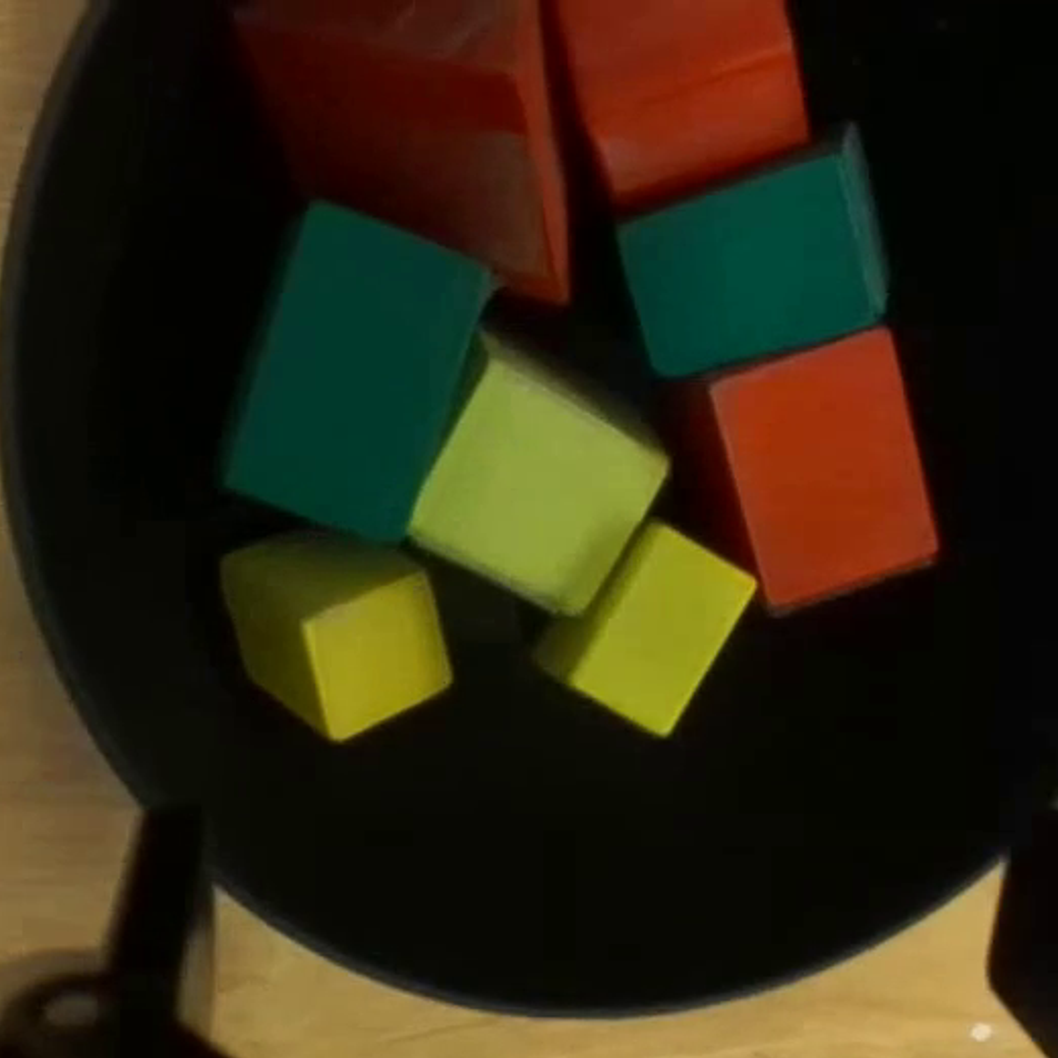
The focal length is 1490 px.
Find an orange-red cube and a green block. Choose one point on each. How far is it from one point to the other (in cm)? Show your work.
Orange-red cube: pixel (405, 104), depth ≈ 19.3 cm
Green block: pixel (379, 298), depth ≈ 19.9 cm
Difference in the image plane ≈ 2.3 cm
Depth difference = 19.9 − 19.3 = 0.6 cm
Straight-line distance = √(difference in the image plane² + depth difference²) = √(2.3² + 0.6²) = 2.4 cm
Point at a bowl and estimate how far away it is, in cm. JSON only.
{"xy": [534, 861], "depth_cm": 23.4}
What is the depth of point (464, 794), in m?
0.242
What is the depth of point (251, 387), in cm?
20.1
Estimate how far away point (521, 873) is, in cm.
23.1
